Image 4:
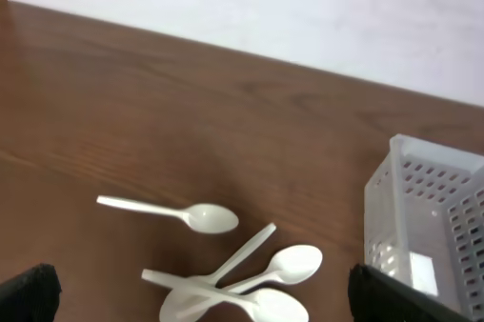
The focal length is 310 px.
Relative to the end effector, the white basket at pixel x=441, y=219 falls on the right.
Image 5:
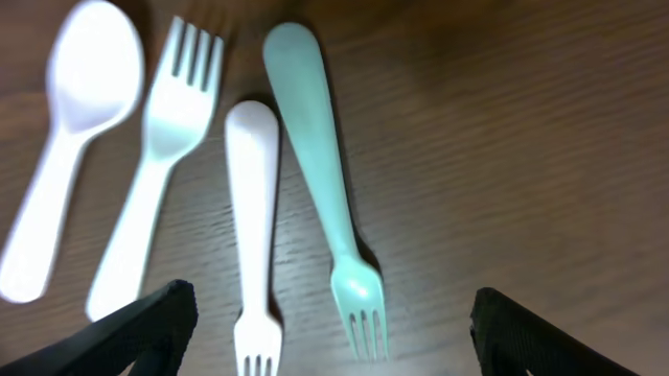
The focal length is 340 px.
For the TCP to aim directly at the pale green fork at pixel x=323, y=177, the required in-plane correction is 0.4 cm left and 1.3 cm up.
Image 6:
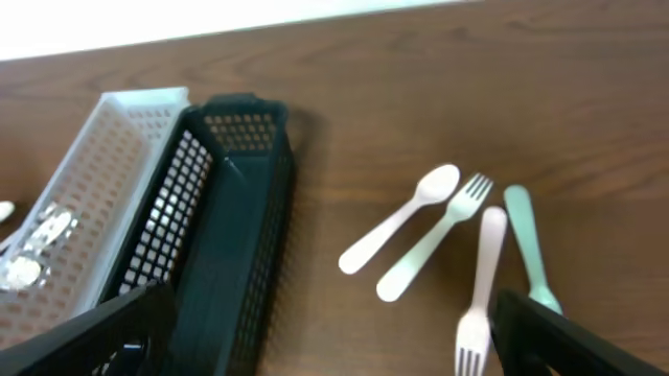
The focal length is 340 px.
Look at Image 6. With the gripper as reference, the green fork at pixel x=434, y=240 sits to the right.
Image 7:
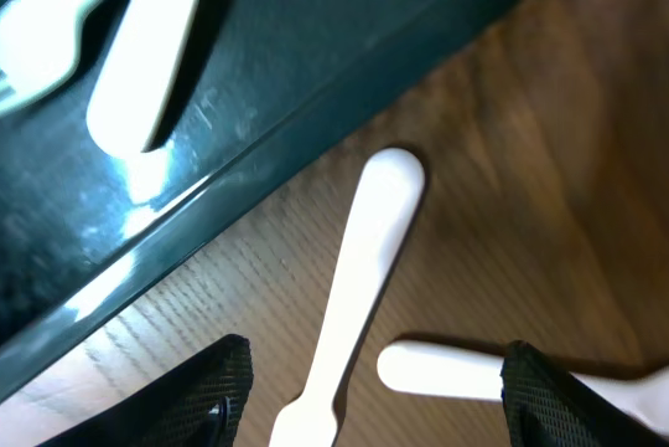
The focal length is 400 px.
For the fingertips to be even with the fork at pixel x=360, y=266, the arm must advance 6.5 cm.
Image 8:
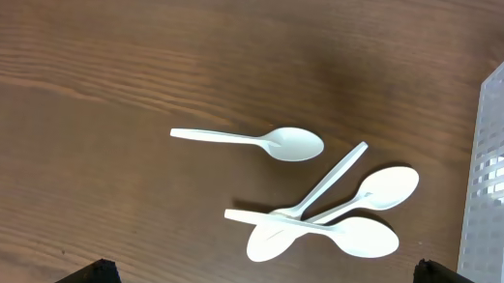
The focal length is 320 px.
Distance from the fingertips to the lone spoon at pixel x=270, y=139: 24.9 cm.
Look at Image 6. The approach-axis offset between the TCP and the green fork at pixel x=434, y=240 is 21.1 cm.
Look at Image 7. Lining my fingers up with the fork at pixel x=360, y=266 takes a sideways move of 0.6 cm left.
